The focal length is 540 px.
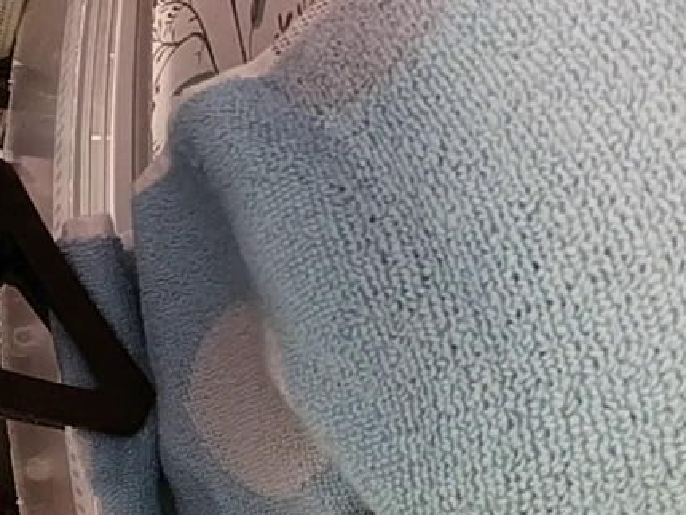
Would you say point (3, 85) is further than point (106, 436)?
Yes

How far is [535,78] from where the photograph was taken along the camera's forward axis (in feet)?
0.237

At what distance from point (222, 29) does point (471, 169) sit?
4.56 inches

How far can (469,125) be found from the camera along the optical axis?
0.260ft

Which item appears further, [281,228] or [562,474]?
[281,228]

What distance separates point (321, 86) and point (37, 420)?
0.106m

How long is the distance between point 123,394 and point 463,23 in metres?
0.119

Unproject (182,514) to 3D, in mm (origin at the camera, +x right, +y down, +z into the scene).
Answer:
(-43, 68, 130)

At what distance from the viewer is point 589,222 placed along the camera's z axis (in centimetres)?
6.7

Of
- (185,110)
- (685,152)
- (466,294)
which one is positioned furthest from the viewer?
(185,110)

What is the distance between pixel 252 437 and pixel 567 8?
10.4cm

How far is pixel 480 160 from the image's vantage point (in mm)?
78

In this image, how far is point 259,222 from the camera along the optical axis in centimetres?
10.1

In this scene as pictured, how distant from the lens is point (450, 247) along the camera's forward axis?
81mm

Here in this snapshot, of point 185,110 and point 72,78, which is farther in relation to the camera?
point 72,78

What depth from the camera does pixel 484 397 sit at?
75 mm

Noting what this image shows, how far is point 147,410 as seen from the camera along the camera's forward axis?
0.135 metres

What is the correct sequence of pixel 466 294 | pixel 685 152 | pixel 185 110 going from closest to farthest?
pixel 685 152 < pixel 466 294 < pixel 185 110

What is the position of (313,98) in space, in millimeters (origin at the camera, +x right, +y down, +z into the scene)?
(-6, -30, 100)

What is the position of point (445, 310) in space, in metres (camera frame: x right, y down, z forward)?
(0.015, 0.008, 0.081)

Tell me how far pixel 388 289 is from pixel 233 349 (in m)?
0.052

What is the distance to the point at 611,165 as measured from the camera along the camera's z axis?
65 mm

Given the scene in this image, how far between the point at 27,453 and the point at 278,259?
1.638 ft
